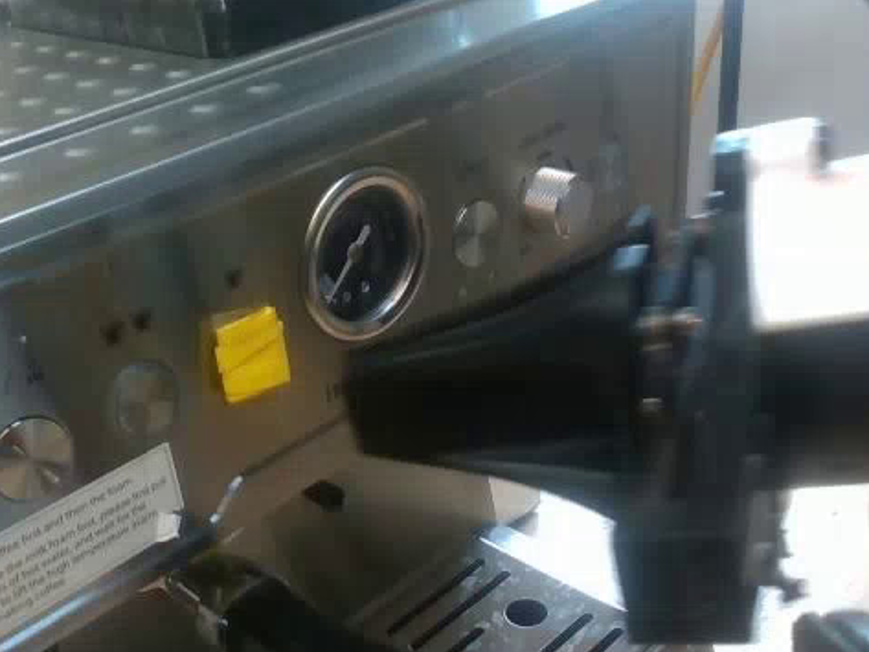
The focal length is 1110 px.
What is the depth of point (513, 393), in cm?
22.5
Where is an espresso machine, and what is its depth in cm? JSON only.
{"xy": [59, 314], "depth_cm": 23.1}
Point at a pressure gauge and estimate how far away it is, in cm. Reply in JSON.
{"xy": [368, 226], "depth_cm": 28.9}
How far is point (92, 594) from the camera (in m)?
0.261
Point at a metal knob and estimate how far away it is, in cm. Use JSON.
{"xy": [557, 202], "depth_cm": 32.7}
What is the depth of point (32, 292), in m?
0.225
